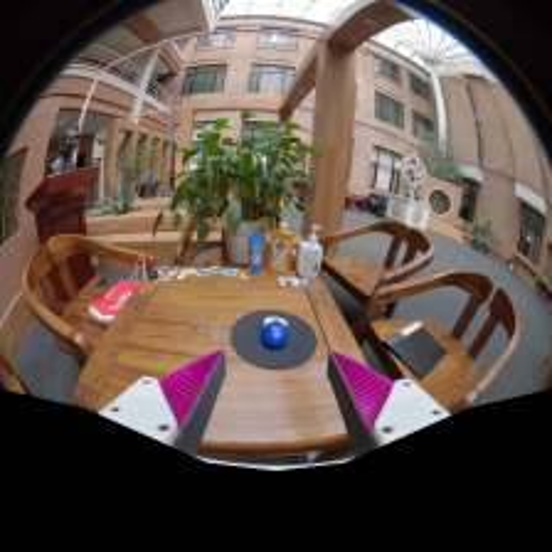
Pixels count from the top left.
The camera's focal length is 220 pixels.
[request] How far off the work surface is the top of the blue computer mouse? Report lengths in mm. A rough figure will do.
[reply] Its top is 43 millimeters up.
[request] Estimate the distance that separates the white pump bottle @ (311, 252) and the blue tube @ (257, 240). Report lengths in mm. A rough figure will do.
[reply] It comes to 204 millimeters.
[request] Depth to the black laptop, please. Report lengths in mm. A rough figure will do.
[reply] 701 millimeters or so.
